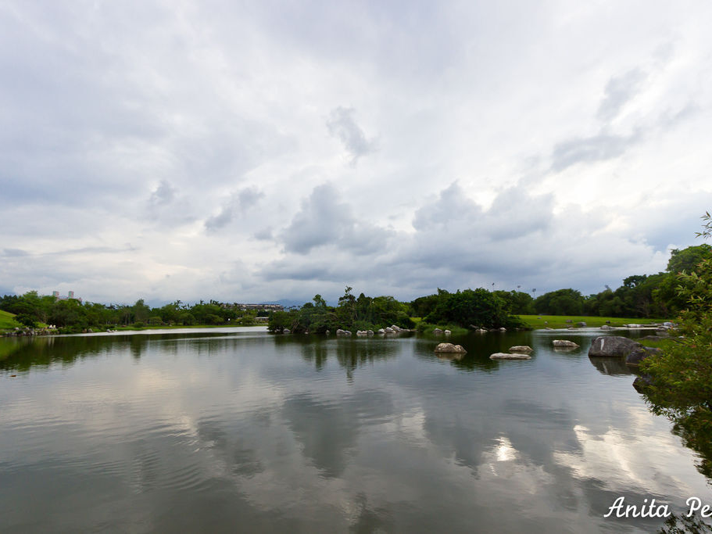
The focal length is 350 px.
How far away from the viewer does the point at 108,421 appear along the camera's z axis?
57.7ft

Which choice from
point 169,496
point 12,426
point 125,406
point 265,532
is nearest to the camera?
point 265,532

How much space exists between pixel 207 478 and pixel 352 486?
15.9 ft

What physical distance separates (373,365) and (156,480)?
90.8 feet

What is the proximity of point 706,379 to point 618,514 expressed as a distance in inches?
169

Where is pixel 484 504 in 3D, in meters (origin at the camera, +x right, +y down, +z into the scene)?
(3.56, 6.69, 9.91)

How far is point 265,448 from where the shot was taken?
551 inches

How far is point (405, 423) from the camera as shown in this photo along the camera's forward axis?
56.7 feet

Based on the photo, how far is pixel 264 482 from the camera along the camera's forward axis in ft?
36.5

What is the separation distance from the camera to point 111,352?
50103mm

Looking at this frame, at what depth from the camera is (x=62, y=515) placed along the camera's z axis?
9255 mm

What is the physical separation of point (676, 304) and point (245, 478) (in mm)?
70367

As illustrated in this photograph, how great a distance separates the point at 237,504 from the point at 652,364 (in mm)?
12404

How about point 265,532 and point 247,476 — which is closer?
point 265,532

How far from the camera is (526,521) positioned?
30.0 ft

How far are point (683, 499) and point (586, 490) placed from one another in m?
2.47

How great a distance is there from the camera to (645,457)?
13.3m

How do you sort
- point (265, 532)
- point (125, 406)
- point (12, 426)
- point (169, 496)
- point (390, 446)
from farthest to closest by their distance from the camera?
point (125, 406), point (12, 426), point (390, 446), point (169, 496), point (265, 532)

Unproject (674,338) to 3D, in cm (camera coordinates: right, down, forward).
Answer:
(965, 221, 1099)

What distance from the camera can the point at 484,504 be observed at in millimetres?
9907

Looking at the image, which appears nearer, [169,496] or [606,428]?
[169,496]

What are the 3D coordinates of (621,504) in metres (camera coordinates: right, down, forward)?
(7.46, 6.73, 10.13)

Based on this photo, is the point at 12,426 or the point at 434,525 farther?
the point at 12,426
